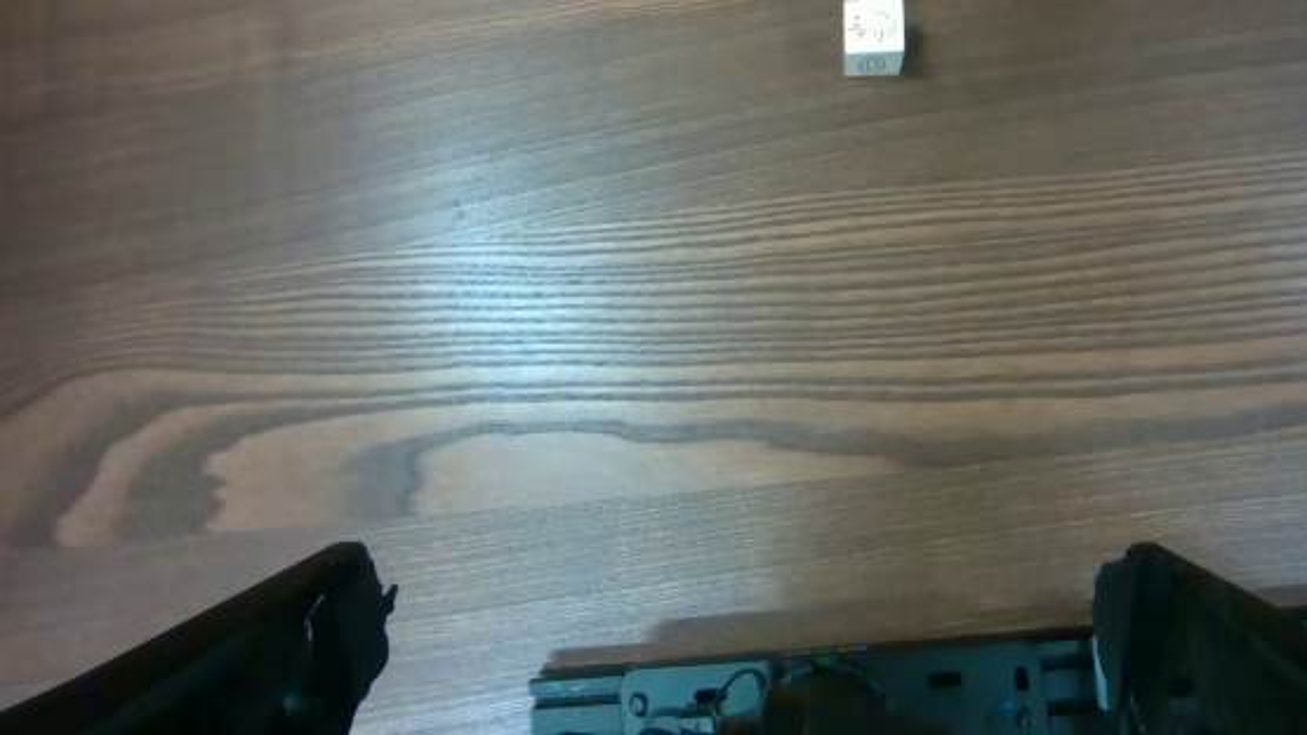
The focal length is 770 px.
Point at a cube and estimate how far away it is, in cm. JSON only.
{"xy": [872, 15], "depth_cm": 38.3}
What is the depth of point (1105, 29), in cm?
41.0
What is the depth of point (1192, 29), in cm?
40.5
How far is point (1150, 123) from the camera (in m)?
0.40
